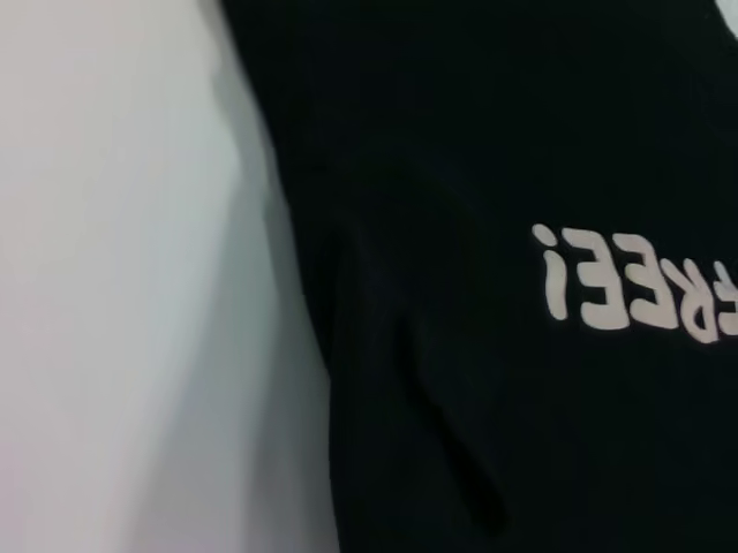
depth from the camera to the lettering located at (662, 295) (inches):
14.8
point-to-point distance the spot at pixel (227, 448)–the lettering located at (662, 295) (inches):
10.4
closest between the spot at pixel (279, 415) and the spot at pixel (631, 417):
spot at pixel (279, 415)
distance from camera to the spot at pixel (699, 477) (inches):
12.9
